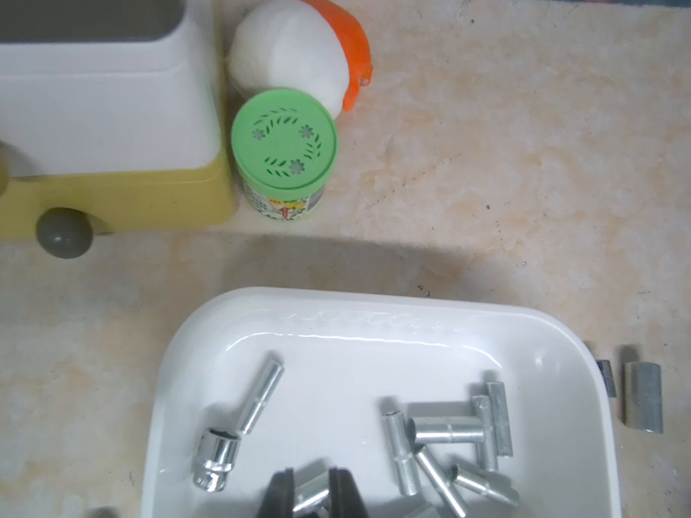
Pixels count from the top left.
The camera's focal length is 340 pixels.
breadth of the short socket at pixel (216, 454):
2.4 centimeters.
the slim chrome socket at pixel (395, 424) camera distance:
23.0 centimeters.
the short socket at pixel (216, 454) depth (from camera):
20.8 centimeters.
